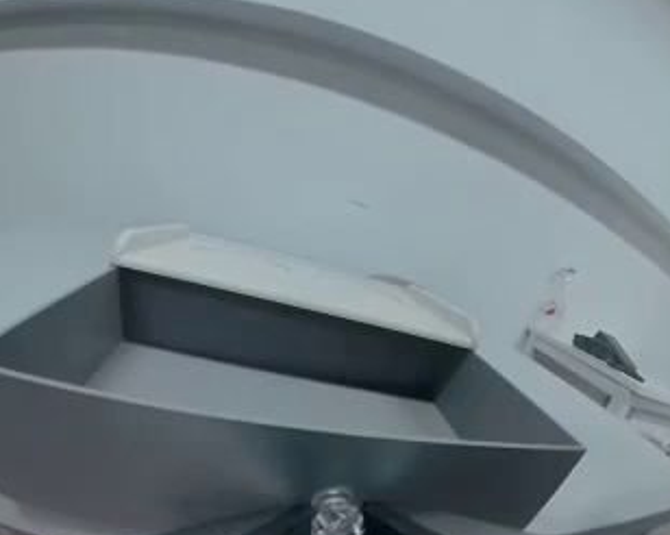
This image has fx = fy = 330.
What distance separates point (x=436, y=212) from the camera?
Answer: It's roughly 1.166 m from the lens.
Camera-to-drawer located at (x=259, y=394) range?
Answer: 0.186 m or so.
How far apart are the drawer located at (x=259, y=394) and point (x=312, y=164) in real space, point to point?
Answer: Around 1.009 m.
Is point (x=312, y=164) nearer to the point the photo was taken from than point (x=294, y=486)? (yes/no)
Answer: No
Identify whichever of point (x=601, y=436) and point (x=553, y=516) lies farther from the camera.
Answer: It would be point (x=601, y=436).
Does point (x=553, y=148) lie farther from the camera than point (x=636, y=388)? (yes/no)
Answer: Yes
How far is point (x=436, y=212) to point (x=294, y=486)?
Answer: The distance is about 1.167 m.
